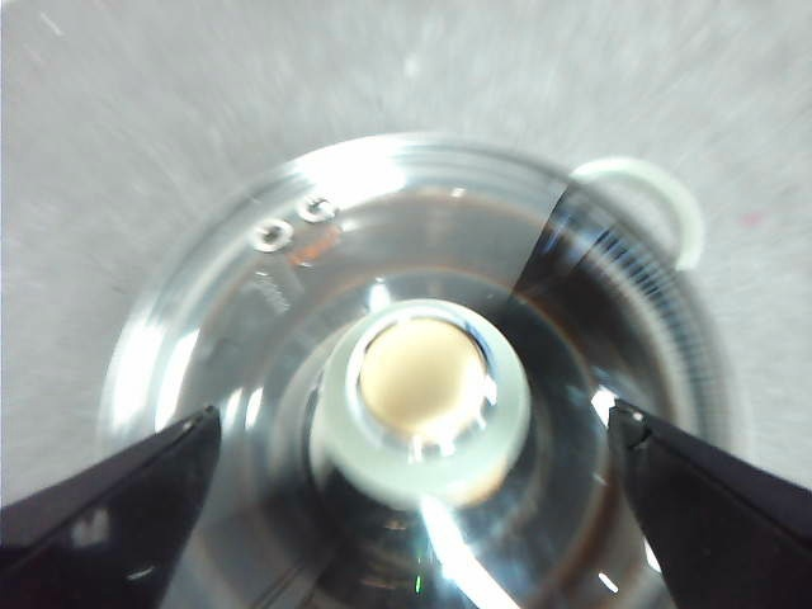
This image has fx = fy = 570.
Q: Where's the lid at x=227, y=316 relative to the claw, left or right? Reply in plain English.
A: Relative to the end effector, the lid at x=227, y=316 falls on the left.
Q: Range to the lid at x=227, y=316 (mm)? Reply in plain English.
A: The estimated depth of the lid at x=227, y=316 from the camera is 256 millimetres.
Q: What's the spacing between the jaw tips and the knob at x=419, y=405 (mm)? Reply in plain English.
A: Distance from the fingertips to the knob at x=419, y=405: 41 millimetres.
